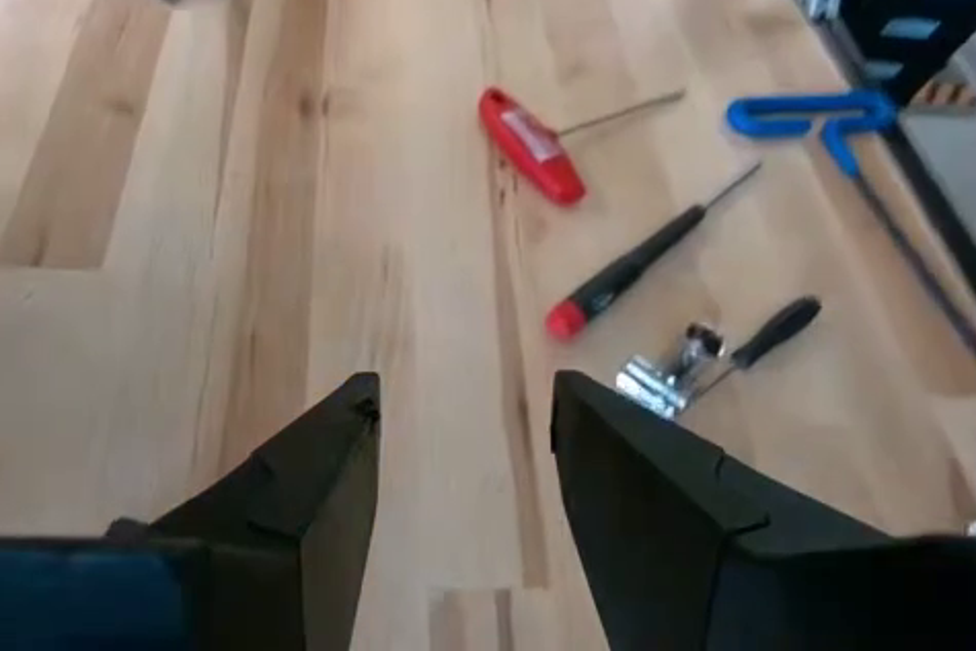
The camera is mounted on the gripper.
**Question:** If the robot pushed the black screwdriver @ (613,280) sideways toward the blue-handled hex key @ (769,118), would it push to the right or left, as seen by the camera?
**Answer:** right

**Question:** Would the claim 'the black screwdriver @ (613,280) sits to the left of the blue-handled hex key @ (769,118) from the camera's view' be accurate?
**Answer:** yes

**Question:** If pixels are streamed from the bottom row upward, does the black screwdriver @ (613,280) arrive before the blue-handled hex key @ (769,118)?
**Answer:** yes

